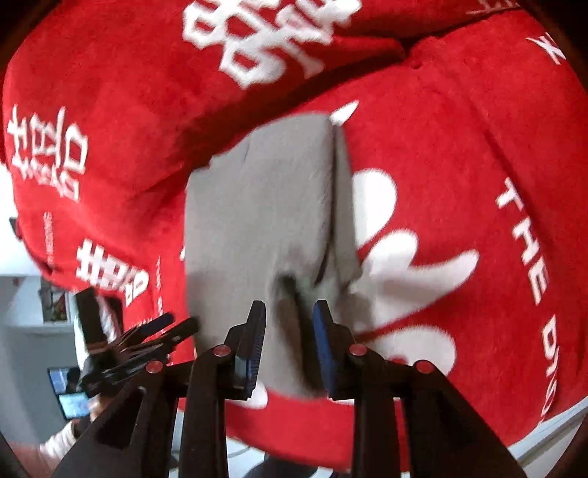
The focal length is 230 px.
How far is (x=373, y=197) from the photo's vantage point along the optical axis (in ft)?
0.565

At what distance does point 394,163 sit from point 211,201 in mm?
216

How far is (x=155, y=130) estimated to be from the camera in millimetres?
250

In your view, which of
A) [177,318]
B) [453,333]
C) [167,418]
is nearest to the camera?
[167,418]

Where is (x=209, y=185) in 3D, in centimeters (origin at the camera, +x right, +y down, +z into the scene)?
(-10.9, -8.6, 28.7)

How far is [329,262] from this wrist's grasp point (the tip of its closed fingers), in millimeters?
57

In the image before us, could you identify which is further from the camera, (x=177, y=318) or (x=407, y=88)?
(x=177, y=318)

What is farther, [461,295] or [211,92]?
[211,92]

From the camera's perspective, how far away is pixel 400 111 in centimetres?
16.1

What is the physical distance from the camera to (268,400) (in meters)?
0.226

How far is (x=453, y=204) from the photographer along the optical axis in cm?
13.2

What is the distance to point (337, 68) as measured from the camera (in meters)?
0.192

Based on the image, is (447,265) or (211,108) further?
(211,108)

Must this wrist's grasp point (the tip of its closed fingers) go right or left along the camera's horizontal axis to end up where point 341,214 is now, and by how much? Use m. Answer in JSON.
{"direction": "right", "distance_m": 0.040}

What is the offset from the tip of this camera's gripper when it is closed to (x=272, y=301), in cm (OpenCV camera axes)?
(-1.5, 0.5, 4.7)

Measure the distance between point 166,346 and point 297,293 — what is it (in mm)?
158

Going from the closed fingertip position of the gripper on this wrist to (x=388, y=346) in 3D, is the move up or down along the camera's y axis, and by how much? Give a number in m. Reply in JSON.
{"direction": "down", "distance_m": 0.037}

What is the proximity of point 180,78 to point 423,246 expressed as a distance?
0.301m

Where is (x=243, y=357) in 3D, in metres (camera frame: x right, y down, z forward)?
(-0.017, 0.040, 0.075)

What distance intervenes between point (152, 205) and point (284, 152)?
34.5 centimetres

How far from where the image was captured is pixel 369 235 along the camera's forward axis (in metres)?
0.170

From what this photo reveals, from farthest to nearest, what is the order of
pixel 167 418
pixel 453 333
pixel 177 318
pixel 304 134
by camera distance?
pixel 177 318 → pixel 304 134 → pixel 453 333 → pixel 167 418

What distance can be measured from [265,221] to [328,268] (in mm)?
72

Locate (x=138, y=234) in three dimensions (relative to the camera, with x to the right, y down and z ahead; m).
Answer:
(-0.379, -0.038, 0.477)

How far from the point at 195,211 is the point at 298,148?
181 mm

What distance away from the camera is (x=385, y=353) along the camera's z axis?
15.0 centimetres

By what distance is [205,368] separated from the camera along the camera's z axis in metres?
0.067
